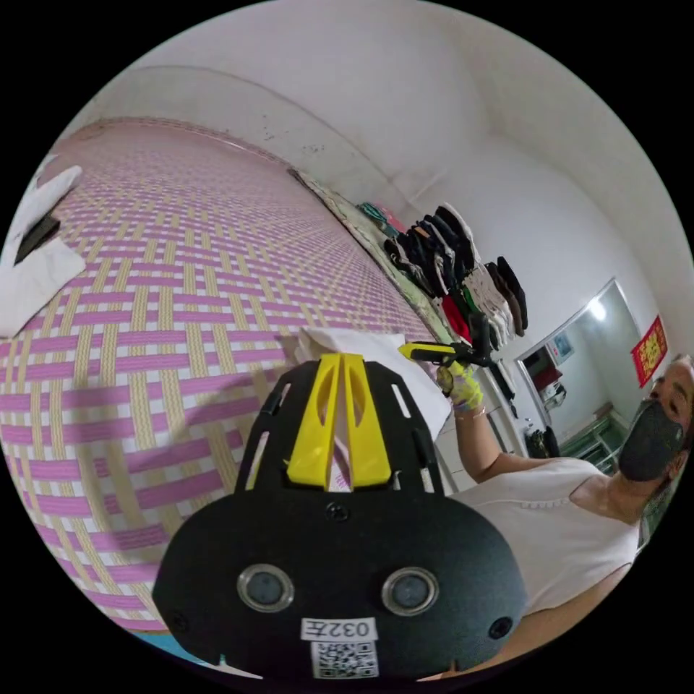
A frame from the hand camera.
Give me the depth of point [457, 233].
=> It's about 874mm away.
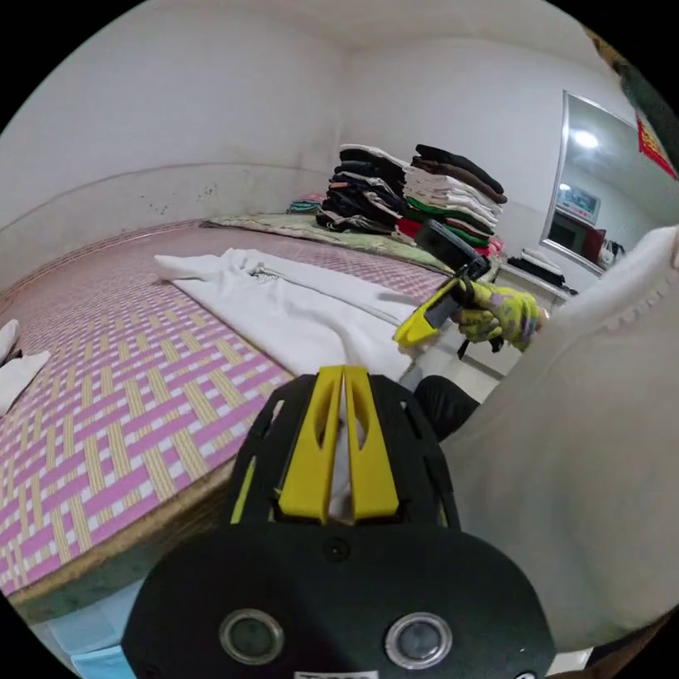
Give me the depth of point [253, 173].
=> It's about 1817mm away.
